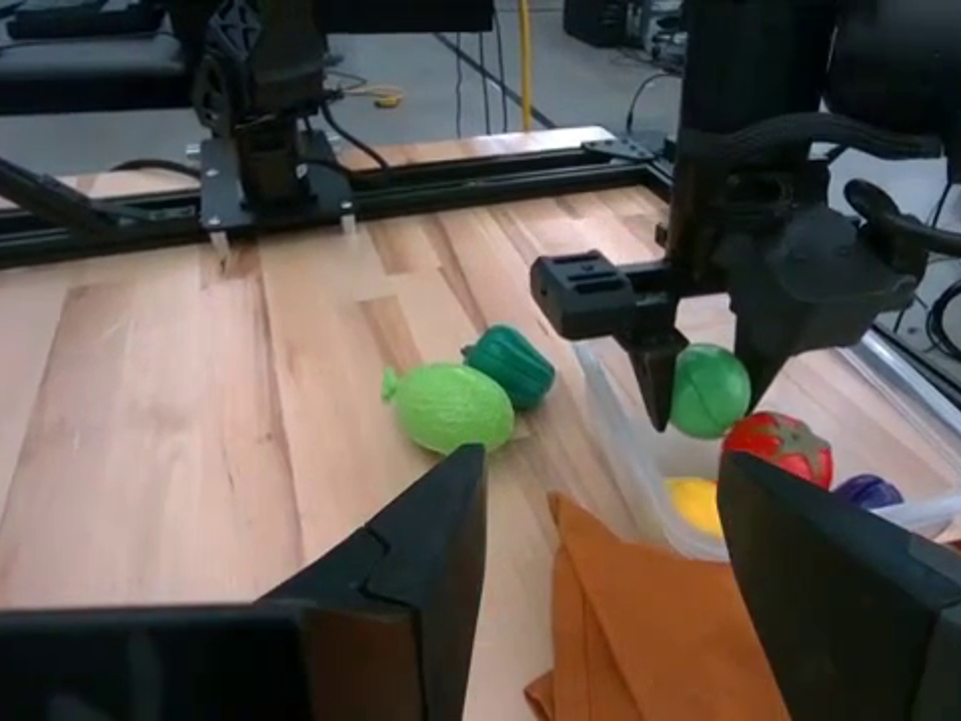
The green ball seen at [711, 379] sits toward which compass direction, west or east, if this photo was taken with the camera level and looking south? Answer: west
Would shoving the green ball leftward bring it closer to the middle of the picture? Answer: yes
